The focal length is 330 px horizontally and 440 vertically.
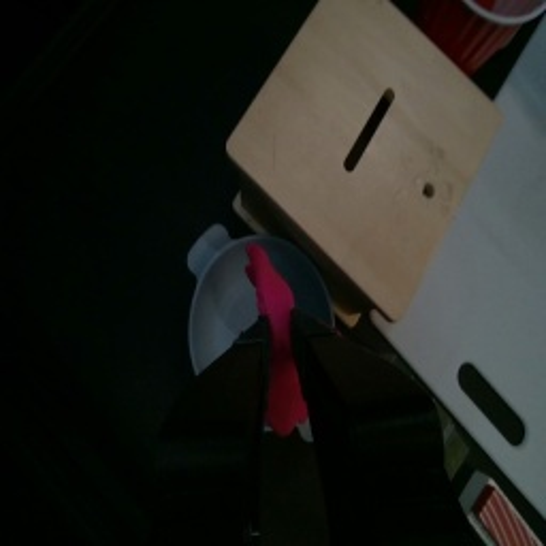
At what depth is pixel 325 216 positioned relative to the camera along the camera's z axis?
0.751 ft

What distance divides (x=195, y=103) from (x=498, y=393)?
378 mm

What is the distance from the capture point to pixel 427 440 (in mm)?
72

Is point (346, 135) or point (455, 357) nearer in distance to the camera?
point (346, 135)

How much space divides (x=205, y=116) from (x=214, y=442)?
0.32 metres

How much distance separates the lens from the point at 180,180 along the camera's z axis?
1.102 ft

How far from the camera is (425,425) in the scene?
0.07m

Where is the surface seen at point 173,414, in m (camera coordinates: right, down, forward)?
(-0.023, 0.024, 0.076)

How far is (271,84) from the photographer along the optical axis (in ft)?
0.78

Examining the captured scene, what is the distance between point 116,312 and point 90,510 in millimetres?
136

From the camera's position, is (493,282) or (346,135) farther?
(493,282)

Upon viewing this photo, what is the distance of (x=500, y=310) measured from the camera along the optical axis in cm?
33.7

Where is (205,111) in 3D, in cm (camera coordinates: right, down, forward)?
(-7.2, -12.9, 34.5)

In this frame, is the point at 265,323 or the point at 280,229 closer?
the point at 265,323

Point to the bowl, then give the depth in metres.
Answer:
[214,325], 0.298 metres

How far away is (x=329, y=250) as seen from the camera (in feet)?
0.74

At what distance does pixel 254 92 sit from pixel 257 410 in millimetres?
319

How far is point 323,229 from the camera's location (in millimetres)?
228
